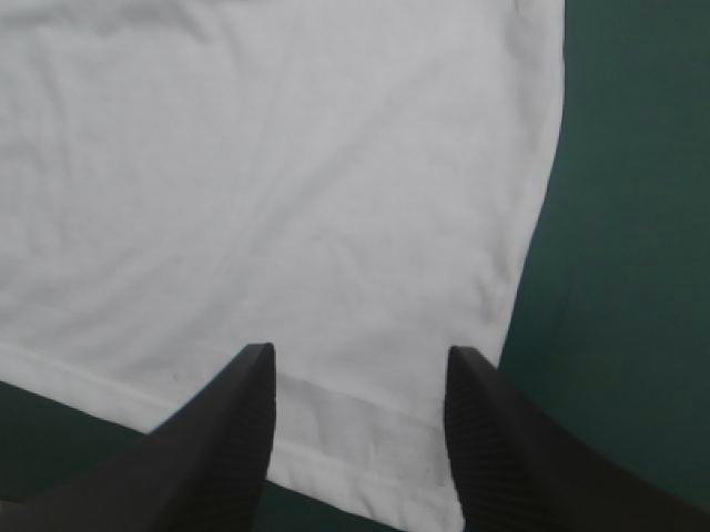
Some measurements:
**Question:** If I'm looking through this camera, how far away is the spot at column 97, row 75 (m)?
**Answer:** 0.332 metres

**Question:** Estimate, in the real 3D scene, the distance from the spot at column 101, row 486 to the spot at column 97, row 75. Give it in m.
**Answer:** 0.319 metres

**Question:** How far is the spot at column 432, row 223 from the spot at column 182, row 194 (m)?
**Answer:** 0.140 metres

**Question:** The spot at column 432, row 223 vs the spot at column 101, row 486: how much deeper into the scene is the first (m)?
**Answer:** 0.208 metres

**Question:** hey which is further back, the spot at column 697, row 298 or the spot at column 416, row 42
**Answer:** The spot at column 416, row 42

